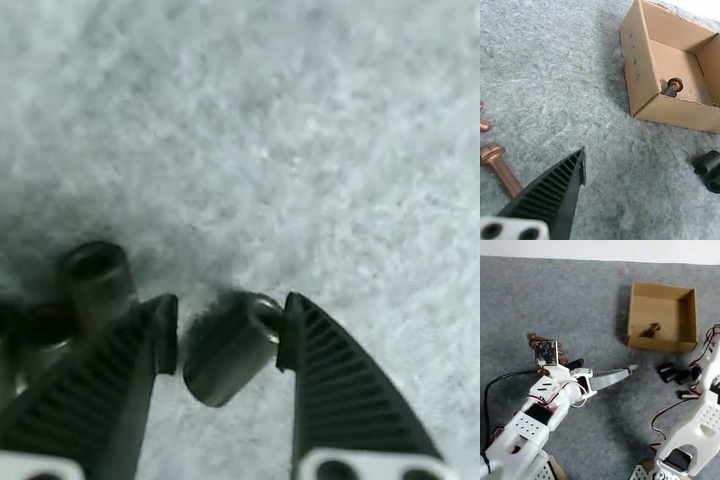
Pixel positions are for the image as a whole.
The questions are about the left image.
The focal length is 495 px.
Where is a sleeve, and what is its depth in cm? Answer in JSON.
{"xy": [226, 357], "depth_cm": 15.0}
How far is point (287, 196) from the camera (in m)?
0.13
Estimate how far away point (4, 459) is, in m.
0.07
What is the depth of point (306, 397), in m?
0.09
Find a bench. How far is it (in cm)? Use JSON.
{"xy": [340, 117], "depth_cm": 11.7}
